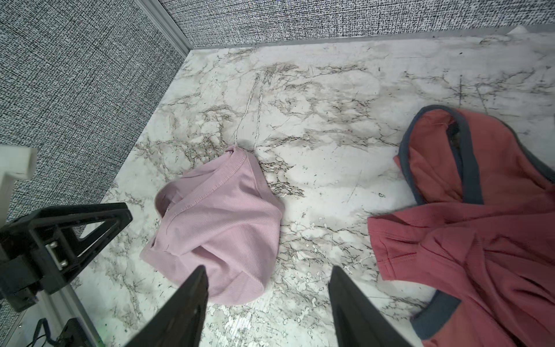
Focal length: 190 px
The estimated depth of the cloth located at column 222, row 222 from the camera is 29 cm.
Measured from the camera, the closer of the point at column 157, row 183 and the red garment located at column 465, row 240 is the red garment located at column 465, row 240.
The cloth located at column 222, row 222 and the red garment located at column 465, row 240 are 28 cm apart.
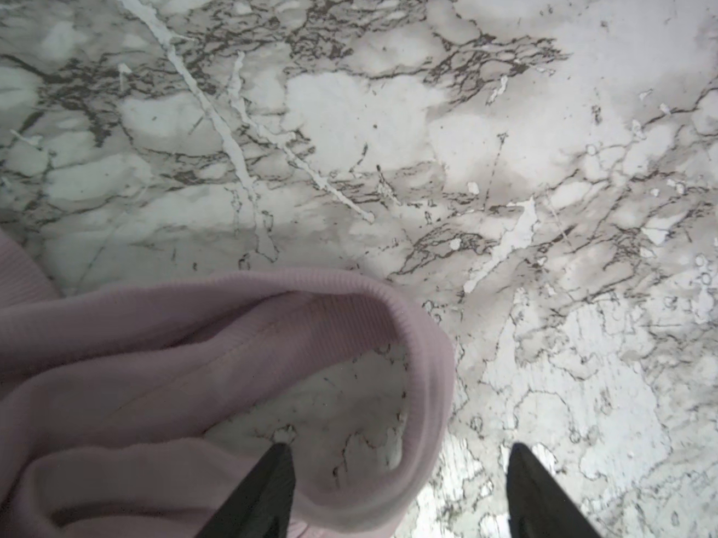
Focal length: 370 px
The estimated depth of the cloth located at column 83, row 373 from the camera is 12 cm.
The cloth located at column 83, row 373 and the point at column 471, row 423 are 13 cm apart.
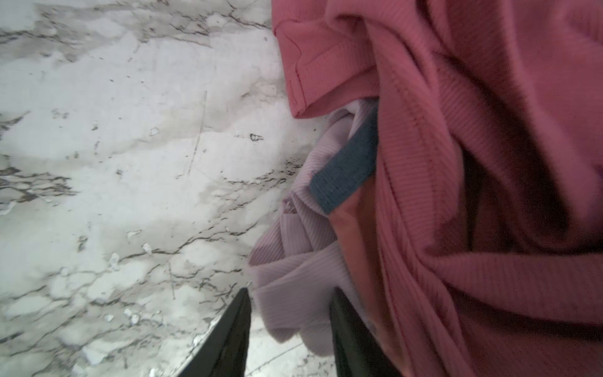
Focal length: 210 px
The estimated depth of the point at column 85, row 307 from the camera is 12 cm.
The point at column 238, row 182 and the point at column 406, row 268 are 10 cm apart.
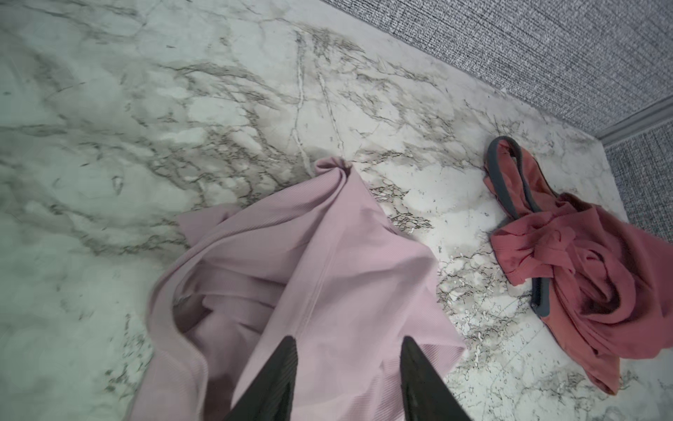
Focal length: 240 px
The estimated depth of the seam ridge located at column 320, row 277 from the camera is 19 cm.
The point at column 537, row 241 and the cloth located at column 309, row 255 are 36 cm apart.
